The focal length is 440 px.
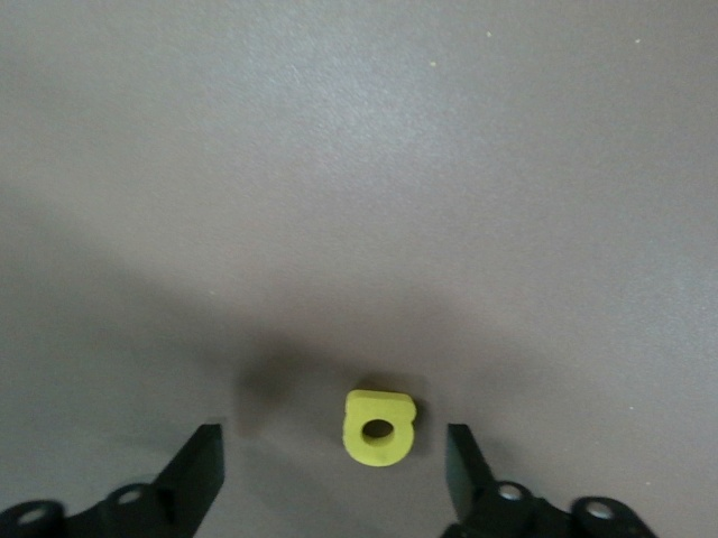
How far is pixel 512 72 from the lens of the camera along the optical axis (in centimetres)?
14.1

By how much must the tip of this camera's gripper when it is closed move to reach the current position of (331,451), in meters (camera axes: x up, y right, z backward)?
(-0.002, -0.001, 0.008)

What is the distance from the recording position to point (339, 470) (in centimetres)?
15.7

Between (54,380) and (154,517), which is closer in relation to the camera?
(154,517)

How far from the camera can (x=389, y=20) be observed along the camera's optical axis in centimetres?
13.9

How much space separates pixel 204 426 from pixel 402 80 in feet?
0.44

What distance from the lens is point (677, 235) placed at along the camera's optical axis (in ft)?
0.48

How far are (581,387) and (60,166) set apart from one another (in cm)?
19.5

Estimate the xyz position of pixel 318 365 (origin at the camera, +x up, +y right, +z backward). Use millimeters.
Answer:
(-32, -16, -152)

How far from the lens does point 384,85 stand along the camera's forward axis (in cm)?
14.1

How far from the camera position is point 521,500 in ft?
0.34

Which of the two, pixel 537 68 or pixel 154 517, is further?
pixel 537 68

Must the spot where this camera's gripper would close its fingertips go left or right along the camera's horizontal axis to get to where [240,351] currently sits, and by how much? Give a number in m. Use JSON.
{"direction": "left", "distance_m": 0.032}

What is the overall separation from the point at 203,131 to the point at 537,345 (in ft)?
0.44

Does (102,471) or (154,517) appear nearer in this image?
(154,517)

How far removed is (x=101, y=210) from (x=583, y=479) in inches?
7.69

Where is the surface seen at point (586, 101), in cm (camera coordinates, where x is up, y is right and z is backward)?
(5.7, 7.4, -14.2)

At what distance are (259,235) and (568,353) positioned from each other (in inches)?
4.52

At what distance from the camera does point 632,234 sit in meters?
0.15

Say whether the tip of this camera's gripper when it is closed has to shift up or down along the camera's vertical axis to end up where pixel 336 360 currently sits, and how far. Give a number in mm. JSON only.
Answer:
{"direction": "up", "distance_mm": 32}

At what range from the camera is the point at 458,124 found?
0.14m

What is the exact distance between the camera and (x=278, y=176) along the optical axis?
0.474 ft

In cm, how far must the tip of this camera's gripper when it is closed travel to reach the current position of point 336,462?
1.0

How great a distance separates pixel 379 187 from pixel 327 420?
0.08 metres

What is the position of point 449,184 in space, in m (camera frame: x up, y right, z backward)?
(0.030, 0.029, -0.145)
